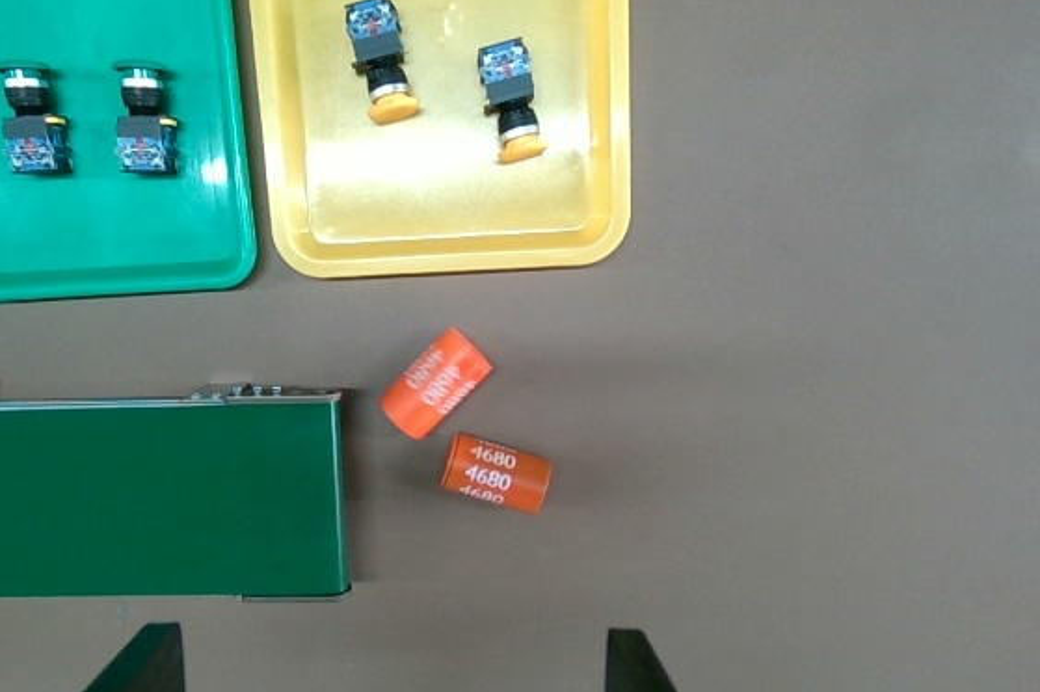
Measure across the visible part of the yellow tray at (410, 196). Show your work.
Actual size ~ 26.4 cm
Opposite edges: (260, 106), (627, 103)
Apparent size = sqrt((627 - 260)**2 + (106 - 103)**2) = 367 px
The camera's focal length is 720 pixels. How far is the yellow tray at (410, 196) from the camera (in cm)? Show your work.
Distance from the camera = focal length * actual size / apparent size = 720 * 26.4 / 367 = 51.8 cm
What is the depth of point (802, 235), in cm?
54.6
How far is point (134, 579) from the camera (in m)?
0.542
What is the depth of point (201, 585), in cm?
54.2
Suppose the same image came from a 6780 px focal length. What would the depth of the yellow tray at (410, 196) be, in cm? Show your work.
Distance from the camera = focal length * actual size / apparent size = 6780 * 26.4 / 367 = 487.7 cm
